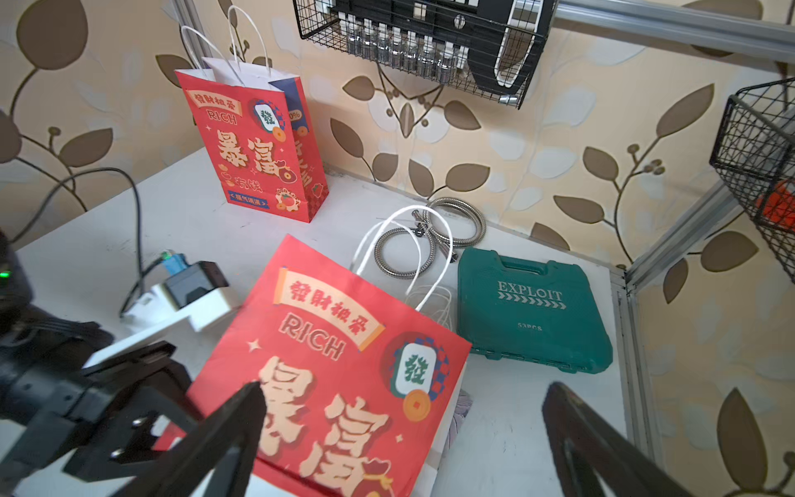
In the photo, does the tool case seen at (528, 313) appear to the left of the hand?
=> No.
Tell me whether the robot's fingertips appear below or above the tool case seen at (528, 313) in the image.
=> Below.
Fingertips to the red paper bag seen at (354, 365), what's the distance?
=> About 7 inches.
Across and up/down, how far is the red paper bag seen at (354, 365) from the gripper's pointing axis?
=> 2 inches left and 5 inches down.
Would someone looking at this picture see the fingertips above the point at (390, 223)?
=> No.
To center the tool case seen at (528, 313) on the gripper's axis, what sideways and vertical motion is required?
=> 8 inches right and 9 inches down.
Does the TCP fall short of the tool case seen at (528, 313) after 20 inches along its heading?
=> No.
